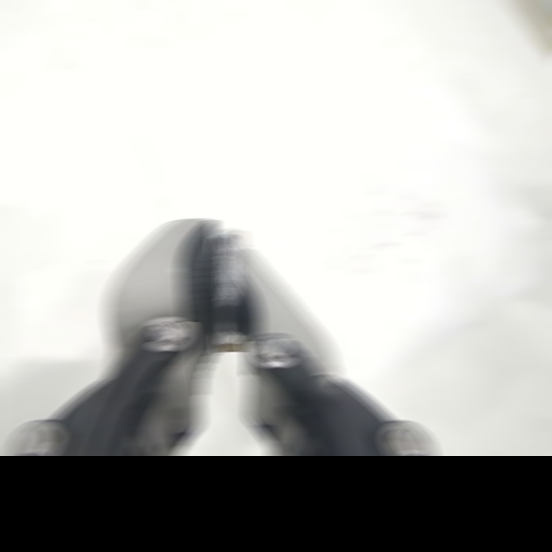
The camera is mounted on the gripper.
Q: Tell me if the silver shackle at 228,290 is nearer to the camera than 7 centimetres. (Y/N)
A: N
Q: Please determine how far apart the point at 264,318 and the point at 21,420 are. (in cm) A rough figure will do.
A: 13
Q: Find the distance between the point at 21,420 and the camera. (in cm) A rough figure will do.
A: 14
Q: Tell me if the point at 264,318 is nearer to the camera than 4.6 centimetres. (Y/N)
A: N
